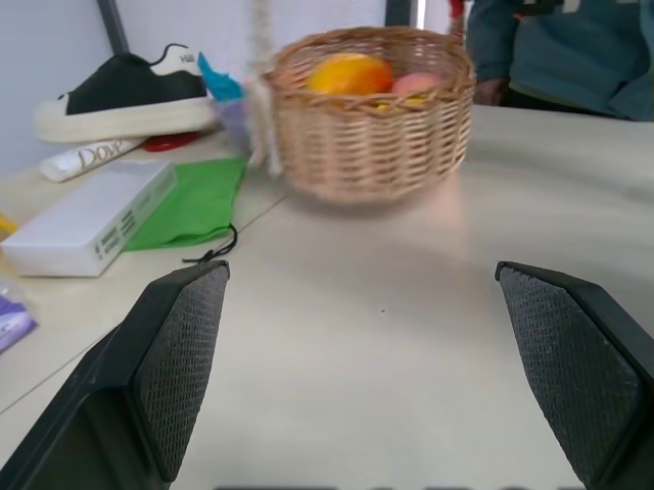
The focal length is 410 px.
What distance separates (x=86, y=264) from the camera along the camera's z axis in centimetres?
33.6

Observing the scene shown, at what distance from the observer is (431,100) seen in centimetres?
31.0

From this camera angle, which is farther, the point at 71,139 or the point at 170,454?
the point at 71,139

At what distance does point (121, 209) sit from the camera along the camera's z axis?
0.374 metres

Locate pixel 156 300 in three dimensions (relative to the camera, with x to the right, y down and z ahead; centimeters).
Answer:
(-3.0, 1.0, 7.2)

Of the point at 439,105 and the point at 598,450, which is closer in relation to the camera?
the point at 598,450

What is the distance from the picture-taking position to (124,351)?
2.42 inches

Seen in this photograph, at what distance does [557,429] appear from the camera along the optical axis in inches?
3.05

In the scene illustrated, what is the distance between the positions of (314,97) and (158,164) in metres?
0.238

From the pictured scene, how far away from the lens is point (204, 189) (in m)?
0.462

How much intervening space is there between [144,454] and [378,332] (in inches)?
8.29

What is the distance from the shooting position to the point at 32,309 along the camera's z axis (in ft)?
1.031

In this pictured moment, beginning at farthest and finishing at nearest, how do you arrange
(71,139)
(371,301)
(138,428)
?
(71,139)
(371,301)
(138,428)

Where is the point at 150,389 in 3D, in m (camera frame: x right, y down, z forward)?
(-0.027, 0.022, 0.062)

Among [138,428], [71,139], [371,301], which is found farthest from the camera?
[71,139]

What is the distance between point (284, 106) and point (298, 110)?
15 millimetres

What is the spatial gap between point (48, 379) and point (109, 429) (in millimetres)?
253

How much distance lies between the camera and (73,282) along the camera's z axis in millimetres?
341

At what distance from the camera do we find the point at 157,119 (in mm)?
579

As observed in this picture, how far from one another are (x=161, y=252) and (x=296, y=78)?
21.8 cm

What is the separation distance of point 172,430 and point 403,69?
44.0 cm

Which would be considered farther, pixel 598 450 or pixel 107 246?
pixel 107 246

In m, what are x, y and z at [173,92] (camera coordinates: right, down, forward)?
(-0.219, -0.222, 0.578)
